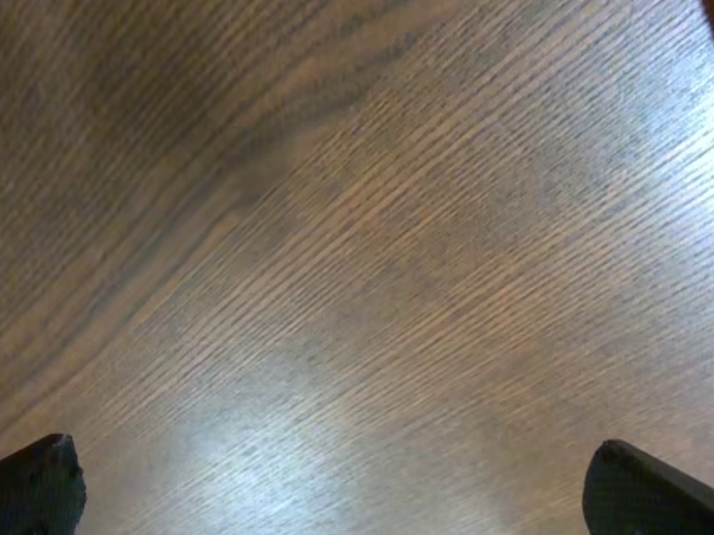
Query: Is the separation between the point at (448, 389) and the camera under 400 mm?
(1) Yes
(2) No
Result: 1
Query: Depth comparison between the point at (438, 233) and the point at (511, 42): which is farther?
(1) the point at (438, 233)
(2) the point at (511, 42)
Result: 1
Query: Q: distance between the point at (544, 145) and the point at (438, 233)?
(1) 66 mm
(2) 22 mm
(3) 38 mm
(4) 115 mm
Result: 3
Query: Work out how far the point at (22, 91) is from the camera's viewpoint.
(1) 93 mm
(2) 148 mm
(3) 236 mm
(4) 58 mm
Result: 2
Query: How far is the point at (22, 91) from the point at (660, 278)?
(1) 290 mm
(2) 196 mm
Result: 2
